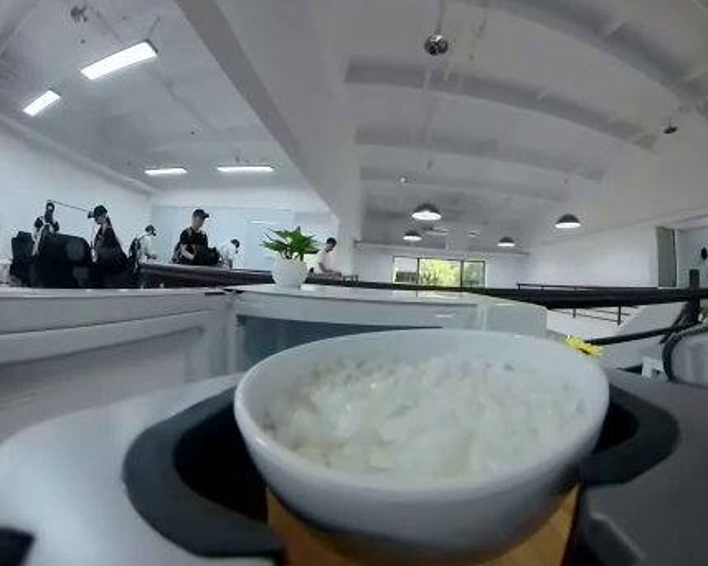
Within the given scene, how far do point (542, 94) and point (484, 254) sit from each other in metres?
3.92

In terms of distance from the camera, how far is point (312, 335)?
1.903 feet

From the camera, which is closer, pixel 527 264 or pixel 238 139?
pixel 238 139

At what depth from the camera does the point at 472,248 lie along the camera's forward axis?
18.317 ft

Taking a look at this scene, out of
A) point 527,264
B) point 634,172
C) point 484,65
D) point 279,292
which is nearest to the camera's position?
point 279,292

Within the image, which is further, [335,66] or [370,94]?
[370,94]

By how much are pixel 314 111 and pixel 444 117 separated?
7.334ft

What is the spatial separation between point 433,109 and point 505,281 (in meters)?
4.37

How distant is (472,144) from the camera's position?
3710 millimetres

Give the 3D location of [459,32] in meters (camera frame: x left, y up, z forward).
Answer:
(-0.955, 2.661, 1.697)

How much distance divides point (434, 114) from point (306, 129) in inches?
89.42

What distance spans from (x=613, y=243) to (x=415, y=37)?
5.60m

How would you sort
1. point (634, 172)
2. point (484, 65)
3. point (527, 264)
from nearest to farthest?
point (484, 65) → point (634, 172) → point (527, 264)

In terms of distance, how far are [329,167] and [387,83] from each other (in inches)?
54.51

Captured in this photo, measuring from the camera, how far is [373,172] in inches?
194.40

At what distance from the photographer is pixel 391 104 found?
3.16m

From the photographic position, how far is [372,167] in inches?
190.44

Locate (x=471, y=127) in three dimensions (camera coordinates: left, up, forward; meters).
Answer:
(-1.835, 2.573, 3.301)

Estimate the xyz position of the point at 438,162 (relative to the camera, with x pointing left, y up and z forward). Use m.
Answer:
(-1.555, 2.338, 4.254)

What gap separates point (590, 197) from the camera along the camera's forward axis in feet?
12.48

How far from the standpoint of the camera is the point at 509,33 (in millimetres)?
1502

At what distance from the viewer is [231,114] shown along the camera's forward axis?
338.9 centimetres

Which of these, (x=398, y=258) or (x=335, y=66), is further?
(x=398, y=258)
